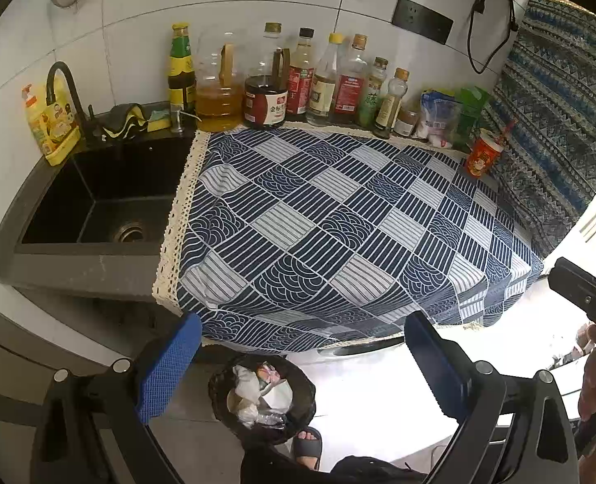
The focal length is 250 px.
Operator: Calculate the distance from the straw @ (506,130) to the blue patterned cloth @ (345,224).
Robot: 637 mm
Operator: Calculate the distance from the spot at pixel (248,362) to the spot at pixel (375,328).
Robot: 346 mm
Operator: Calculate the distance from the black-lined trash bin @ (263,398) to the spot at pixel (476,290).
Robot: 567 mm
